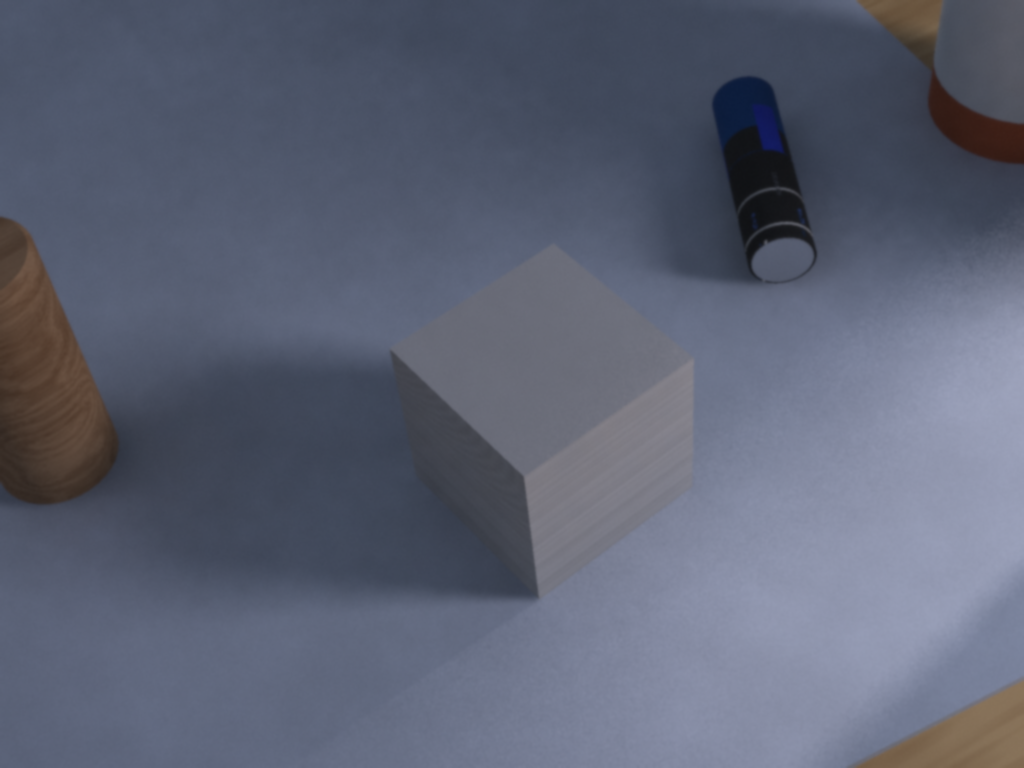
For a two-finger grasp, how wide is the battery at <763, 181>?
a: 2 centimeters
b: 3 centimeters
c: 4 centimeters
Answer: a: 2 centimeters
